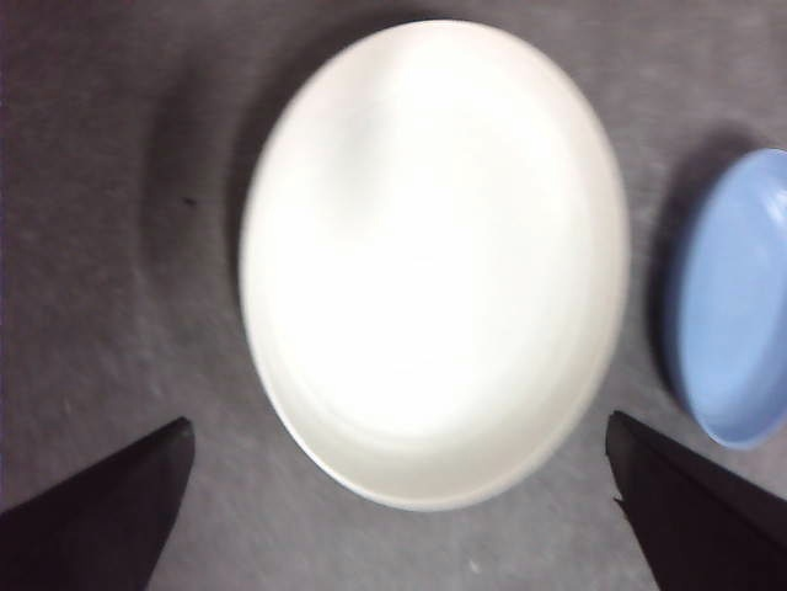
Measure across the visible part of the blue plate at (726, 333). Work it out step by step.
Real size ≈ 17.8 cm
Edges: (726, 172), (726, 445)
Apparent size = 445 − 172 = 273 px
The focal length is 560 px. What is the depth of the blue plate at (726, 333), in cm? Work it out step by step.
Depth = focal length × real size ÷ apparent size = 560 × 17.8 ÷ 273 = 36.5 cm
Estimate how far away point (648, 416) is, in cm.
36.5
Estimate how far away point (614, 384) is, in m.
0.343
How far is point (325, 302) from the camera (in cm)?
23.3
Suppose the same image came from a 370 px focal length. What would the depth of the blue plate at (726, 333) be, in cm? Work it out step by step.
Depth = focal length × real size ÷ apparent size = 370 × 17.8 ÷ 273 = 24.1 cm
